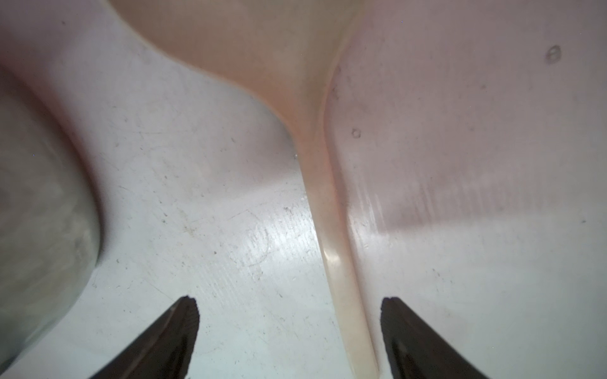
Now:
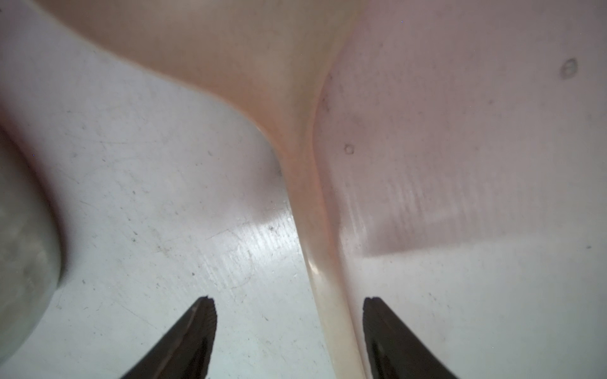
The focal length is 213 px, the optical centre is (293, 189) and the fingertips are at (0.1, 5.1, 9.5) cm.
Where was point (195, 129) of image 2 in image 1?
[221, 118]
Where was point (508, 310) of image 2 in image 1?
[510, 285]
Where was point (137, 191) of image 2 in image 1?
[169, 176]
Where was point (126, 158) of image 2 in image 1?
[161, 146]
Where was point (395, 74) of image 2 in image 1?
[396, 65]
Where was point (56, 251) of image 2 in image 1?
[96, 232]
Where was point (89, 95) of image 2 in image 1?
[132, 92]
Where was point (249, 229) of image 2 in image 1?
[266, 209]
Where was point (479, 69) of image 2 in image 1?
[472, 58]
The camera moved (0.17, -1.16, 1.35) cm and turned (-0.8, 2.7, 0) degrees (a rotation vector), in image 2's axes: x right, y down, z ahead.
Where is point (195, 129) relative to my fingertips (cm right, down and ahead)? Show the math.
Match in image 1: (221, 118)
Lens distortion: small, but non-square pixels can throw off triangulation
Depth by eye ~ 10.8 cm
Right of the camera ~ -5.0 cm
Down from the camera ~ -2.8 cm
Offset = (right, down, depth) - fingertips = (-5.0, -2.8, 10.8) - (0.1, 5.1, 9.5) = (-5.1, -7.9, 1.3) cm
Between the fingers? no
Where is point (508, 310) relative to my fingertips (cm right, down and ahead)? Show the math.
Match in image 1: (510, 285)
Lens distortion: small
Corrected for the turn = (510, 285) rotated by (0.8, -2.7, 0) degrees = (489, 277)
Shift in y = 277 - 310 = -33 px
Pixels from centre = 277 - 189 = 88 px
Depth = (focal length * move down - pixels from centre * move ahead) / shift = (213 * (-1.16) - 88 * 1.35) / (-33) = (-247.08 - 118.8) / (-33) = -365.88 / (-33) = 11.1 cm
Right of the camera ~ 11.3 cm
Down from the camera ~ 5.9 cm
Offset = (right, down, depth) - fingertips = (11.3, 5.9, 11.1) - (0.1, 5.1, 9.5) = (11.2, 0.8, 1.6) cm
Between the fingers? no
